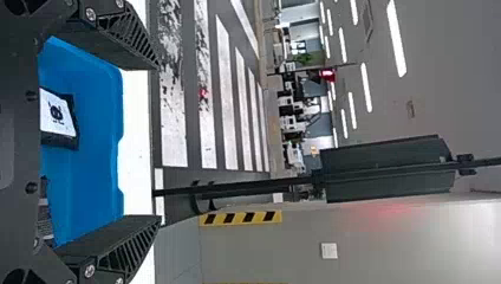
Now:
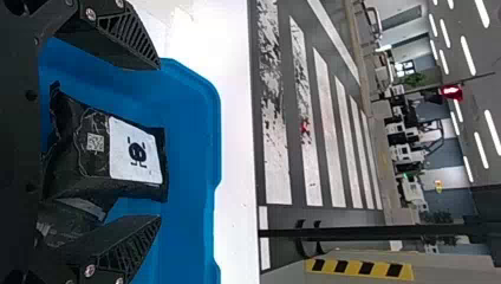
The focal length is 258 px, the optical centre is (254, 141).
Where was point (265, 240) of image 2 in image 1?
[160, 199]
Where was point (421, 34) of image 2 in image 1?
[313, 19]
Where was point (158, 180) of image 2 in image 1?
[73, 134]
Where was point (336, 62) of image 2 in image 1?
[237, 33]
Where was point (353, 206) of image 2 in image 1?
[245, 169]
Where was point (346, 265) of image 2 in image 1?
[233, 216]
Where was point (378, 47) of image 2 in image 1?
[278, 24]
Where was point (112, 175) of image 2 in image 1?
[42, 128]
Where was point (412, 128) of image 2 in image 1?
[299, 102]
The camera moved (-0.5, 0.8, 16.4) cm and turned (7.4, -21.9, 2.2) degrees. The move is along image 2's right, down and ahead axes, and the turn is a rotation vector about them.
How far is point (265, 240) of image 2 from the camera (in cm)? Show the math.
In image 1: (160, 199)
Lens distortion: small
With the camera's turn undone = (160, 199) rotated by (-7.4, 21.9, -2.2) degrees = (264, 233)
Disparity in y = 233 - 240 = -7 px, too small to triangulate
Depth by eye ≈ 177.1 cm
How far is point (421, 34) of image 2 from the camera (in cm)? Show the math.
In image 1: (313, 19)
Lens distortion: small
With the camera's turn undone = (313, 19) rotated by (-7.4, 21.9, -2.2) degrees = (421, 36)
Disparity in y = 36 - 34 = 2 px, too small to triangulate
Depth by eye ≈ 656.1 cm
